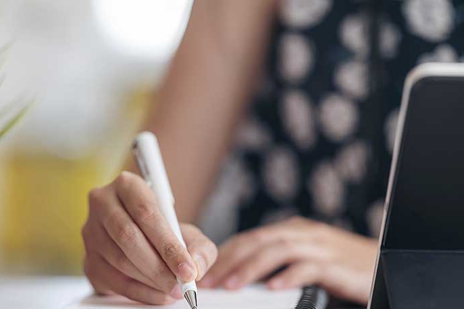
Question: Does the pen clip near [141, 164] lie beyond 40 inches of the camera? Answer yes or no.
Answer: no

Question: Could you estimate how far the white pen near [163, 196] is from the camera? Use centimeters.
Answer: 65.9

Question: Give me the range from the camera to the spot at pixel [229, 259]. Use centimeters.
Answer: 75.4

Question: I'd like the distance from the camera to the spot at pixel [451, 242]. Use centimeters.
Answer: 59.2

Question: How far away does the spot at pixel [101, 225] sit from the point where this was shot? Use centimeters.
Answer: 65.9

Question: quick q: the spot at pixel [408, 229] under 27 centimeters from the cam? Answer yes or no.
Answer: no

